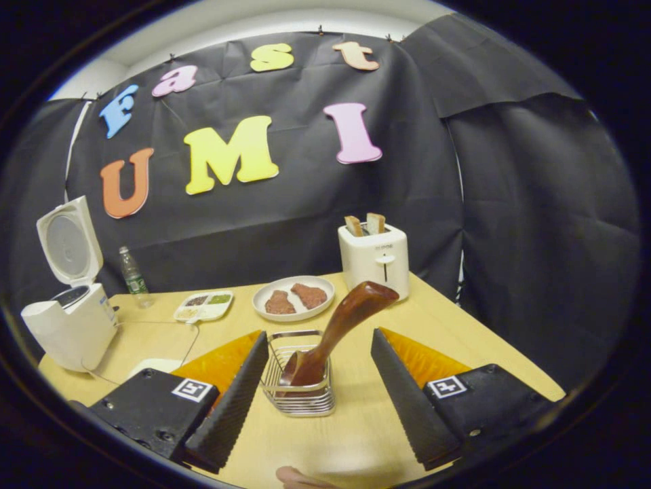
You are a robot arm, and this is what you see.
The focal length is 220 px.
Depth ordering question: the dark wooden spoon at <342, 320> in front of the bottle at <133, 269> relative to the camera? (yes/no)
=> yes
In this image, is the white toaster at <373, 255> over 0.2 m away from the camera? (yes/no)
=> yes
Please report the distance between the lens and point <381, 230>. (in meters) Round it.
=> 0.48 m
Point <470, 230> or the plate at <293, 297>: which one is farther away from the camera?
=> point <470, 230>
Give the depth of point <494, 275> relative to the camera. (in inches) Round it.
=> 26 in
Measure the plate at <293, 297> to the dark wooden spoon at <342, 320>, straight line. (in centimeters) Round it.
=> 39 cm
